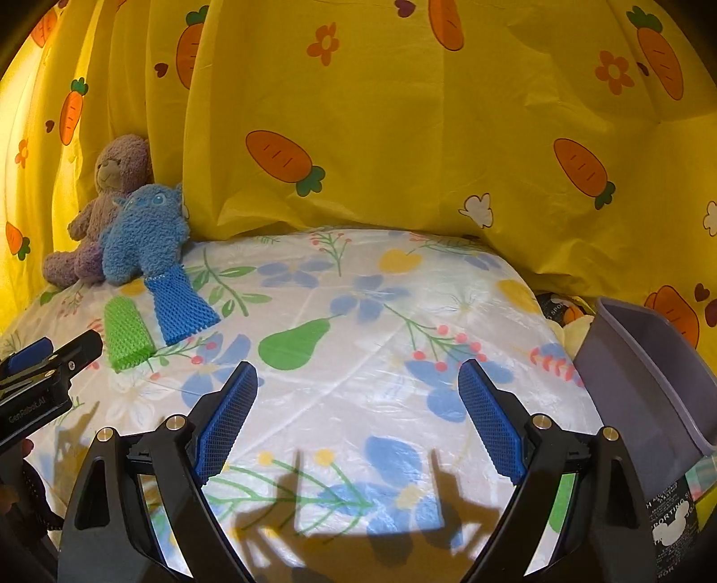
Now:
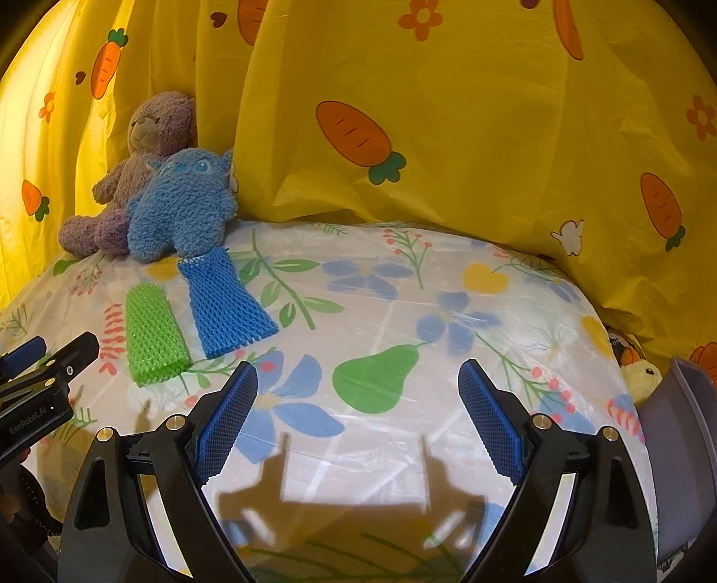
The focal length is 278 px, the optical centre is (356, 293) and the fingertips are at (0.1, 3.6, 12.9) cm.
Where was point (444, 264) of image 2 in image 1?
[362, 254]
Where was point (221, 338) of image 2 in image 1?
[177, 329]
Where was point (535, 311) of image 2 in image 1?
[445, 281]
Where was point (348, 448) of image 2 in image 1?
[265, 396]
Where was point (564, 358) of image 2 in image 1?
[476, 316]
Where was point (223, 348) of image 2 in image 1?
[178, 336]
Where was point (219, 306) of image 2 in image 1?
[176, 307]
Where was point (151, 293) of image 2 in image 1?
[124, 303]
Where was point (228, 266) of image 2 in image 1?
[183, 278]
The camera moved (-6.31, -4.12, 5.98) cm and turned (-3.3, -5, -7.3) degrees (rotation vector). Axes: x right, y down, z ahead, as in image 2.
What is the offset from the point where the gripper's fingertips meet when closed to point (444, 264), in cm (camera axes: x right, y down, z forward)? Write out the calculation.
Same point in image 1: (362, 254)
Lens distortion: too large to triangulate
Depth by eye ≈ 35.7 cm
Right of the camera ≈ 11.8 cm
Down from the camera ≈ -3.9 cm
Offset = (right, down, depth) - fingertips = (11.8, -3.9, 35.7) - (0.1, 3.6, 12.9) = (11.7, -7.5, 22.8) cm
Would closing now pinch that exact spot? no
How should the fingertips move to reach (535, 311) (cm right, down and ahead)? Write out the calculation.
Same point in image 1: (445, 281)
Lens distortion: too large to triangulate
Depth by eye ≈ 28.1 cm
Right of the camera ≈ 21.4 cm
Down from the camera ≈ 2.2 cm
Offset = (right, down, depth) - fingertips = (21.4, 2.2, 28.1) - (0.1, 3.6, 12.9) = (21.3, -1.4, 15.2) cm
Would closing now pinch that exact spot? no
